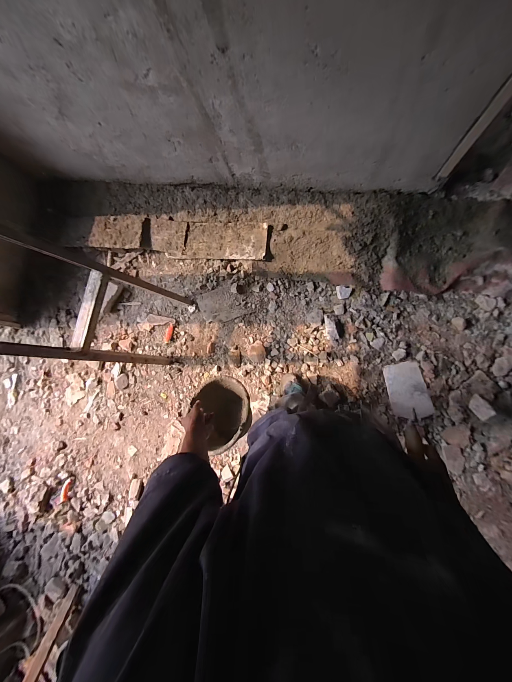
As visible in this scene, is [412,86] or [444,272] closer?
[412,86]

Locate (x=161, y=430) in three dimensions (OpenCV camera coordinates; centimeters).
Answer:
(-52.9, 50.4, 135.8)

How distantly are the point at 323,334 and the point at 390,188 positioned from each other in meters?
0.830

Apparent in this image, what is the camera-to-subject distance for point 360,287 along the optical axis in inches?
52.43

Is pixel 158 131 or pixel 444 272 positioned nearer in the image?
pixel 158 131

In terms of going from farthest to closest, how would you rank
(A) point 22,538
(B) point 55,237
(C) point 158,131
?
(B) point 55,237, (A) point 22,538, (C) point 158,131

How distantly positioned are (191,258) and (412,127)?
3.748ft

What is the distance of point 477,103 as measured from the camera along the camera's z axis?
0.823 meters

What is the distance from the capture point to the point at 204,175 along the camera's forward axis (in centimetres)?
132.3

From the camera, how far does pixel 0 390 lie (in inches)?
54.76

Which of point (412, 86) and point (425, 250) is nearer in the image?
point (412, 86)

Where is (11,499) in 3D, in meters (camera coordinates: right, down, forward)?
(-1.239, 0.804, 1.225)

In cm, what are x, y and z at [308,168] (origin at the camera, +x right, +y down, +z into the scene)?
(26.1, -85.9, 119.9)

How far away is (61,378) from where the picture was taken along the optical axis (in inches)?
55.42

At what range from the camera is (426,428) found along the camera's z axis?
1.274 m

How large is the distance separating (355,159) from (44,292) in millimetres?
1812

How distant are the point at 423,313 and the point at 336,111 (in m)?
1.035

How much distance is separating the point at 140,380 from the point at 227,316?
0.624m

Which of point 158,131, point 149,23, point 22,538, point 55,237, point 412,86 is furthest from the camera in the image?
point 55,237

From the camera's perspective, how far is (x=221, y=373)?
136.1cm

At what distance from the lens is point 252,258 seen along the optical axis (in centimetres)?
136.2

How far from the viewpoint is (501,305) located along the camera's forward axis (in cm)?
127.7

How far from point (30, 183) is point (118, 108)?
75.3 cm
